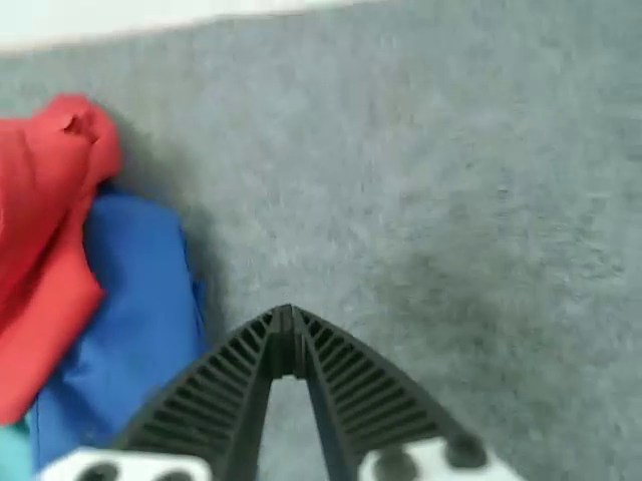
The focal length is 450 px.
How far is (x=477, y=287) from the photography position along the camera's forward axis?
291 millimetres

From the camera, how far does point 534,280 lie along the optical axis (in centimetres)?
28.9

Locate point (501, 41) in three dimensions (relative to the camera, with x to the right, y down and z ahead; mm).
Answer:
(150, -166, 376)

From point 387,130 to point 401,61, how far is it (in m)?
0.07

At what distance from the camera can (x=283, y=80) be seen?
1.263 ft

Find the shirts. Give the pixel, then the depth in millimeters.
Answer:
(60, 230), 240 millimeters

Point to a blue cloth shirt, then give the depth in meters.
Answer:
(130, 321), 0.250 meters

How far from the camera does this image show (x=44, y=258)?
232 mm

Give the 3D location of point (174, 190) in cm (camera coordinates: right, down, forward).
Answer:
(-11.2, -3.9, 35.0)

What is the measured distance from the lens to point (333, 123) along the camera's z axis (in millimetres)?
360

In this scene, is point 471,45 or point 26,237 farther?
point 471,45

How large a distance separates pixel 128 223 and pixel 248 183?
0.10 meters

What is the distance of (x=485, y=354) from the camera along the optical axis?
27.4 cm

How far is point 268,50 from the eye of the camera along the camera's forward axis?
0.40 m

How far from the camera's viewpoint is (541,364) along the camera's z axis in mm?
269

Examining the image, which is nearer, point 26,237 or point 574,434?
point 26,237

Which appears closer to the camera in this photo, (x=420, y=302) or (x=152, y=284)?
(x=152, y=284)

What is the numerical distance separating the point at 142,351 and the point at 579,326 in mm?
255

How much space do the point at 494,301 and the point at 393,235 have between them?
77 millimetres
